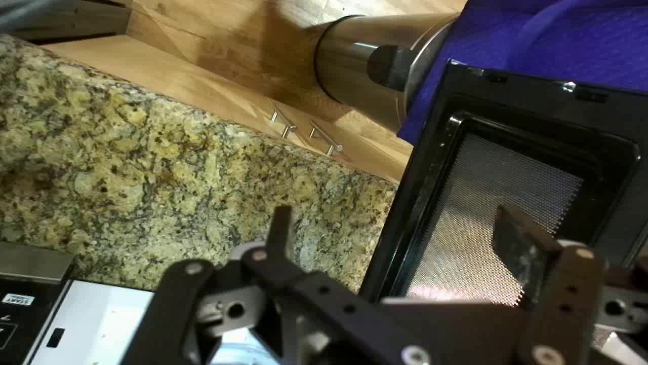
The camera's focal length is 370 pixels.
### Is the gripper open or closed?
The gripper is open.

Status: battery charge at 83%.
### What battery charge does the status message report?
The battery charge is 83%.

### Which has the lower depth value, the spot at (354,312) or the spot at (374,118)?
the spot at (354,312)

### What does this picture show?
A gripper is held over a kitchen scene with a speckled granite countertop, an open microwave door, wooden cabinets and a cylindrical metal bin on a wood floor.

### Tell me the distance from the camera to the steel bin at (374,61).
75 centimetres

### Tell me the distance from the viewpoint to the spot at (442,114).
43 centimetres

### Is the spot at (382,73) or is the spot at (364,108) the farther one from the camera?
the spot at (364,108)

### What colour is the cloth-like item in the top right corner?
It is a bluish purple.

